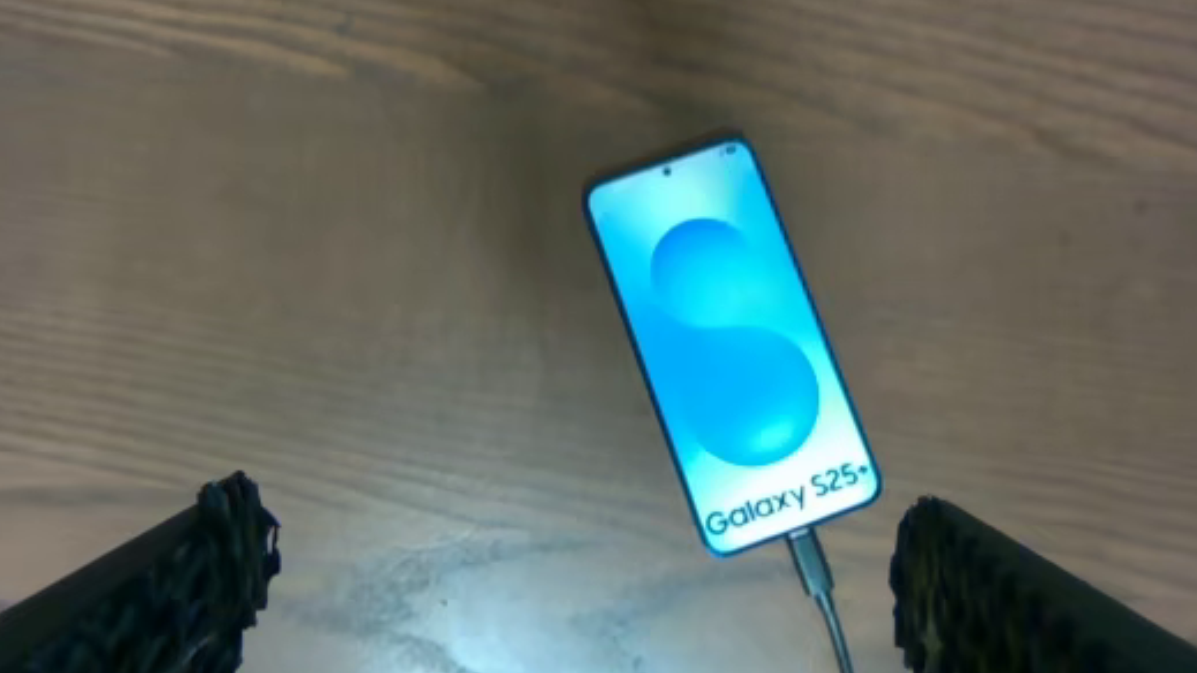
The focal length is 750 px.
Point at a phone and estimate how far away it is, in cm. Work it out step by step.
Pixel: (764, 429)
Edge pixels: (664, 158), (798, 526)
Span in pixels = √((798 - 664)² + (526 - 158)²) = 392 px
Physical span ≈ 15.6 cm
Depth = focal length × physical span / span in pixels = 750 × 15.6 / 392 = 29.8 cm
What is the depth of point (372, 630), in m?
0.291
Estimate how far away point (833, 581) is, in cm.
29.6
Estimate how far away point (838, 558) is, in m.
0.298
